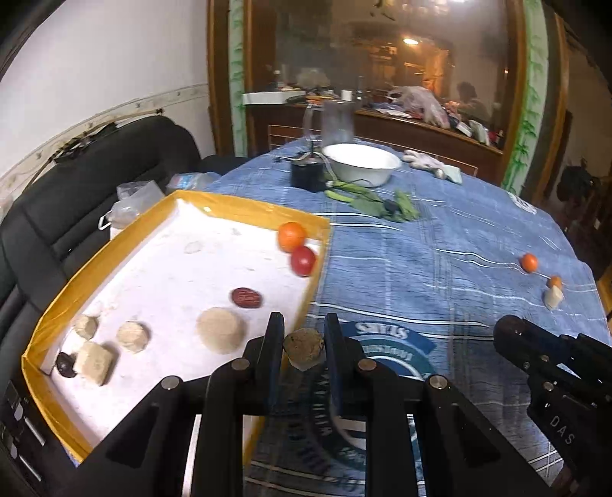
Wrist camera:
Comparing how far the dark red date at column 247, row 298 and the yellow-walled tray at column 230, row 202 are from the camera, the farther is the yellow-walled tray.
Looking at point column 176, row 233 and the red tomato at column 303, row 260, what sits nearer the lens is the red tomato at column 303, row 260.
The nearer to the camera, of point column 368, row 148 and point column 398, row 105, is point column 368, row 148.
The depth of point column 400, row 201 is 35.4 cm.
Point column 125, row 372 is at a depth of 14.2 cm.
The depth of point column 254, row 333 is 19.3 cm.
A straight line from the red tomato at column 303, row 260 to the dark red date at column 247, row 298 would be 6.8 cm long.
